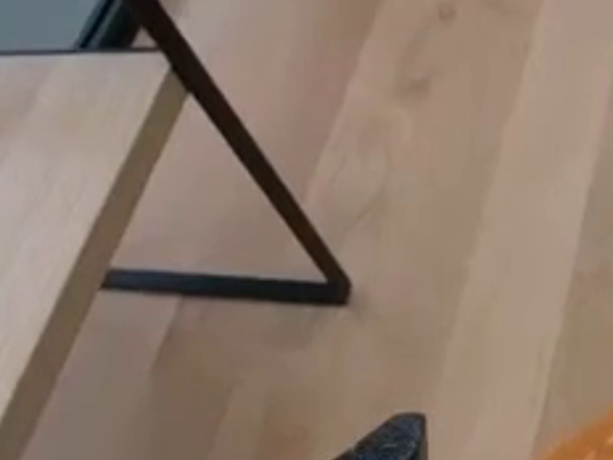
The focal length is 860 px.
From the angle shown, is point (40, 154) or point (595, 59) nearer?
point (40, 154)

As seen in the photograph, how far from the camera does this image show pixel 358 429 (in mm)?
358

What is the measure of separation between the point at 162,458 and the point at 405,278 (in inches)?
5.28

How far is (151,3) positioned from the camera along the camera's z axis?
0.278 meters

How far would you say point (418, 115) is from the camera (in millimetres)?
443

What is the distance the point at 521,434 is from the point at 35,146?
7.87 inches

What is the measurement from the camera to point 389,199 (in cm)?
42.0

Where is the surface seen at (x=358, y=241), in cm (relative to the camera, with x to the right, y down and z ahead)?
(2.6, 0.6, 41.4)

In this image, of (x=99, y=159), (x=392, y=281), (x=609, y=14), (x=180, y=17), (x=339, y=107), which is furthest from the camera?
(x=180, y=17)

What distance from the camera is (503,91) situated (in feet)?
1.402

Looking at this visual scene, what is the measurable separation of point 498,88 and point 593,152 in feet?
0.220

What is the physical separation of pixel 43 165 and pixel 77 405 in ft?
0.576

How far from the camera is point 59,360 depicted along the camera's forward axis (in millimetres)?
255

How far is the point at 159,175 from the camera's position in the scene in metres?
0.496

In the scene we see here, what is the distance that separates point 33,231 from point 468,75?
0.249 m

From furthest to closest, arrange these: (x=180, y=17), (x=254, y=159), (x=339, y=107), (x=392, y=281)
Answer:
(x=180, y=17) → (x=339, y=107) → (x=392, y=281) → (x=254, y=159)

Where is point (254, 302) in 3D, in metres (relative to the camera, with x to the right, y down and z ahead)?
(-0.022, 0.035, 0.420)

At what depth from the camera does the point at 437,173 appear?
417mm

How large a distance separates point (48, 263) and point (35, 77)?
8.1 centimetres

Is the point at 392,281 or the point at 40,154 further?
the point at 392,281

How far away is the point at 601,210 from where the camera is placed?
36.6 cm

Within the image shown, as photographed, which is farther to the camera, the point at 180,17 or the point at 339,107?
the point at 180,17

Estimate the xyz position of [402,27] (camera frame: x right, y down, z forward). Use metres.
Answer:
(0.055, -0.111, 0.483)
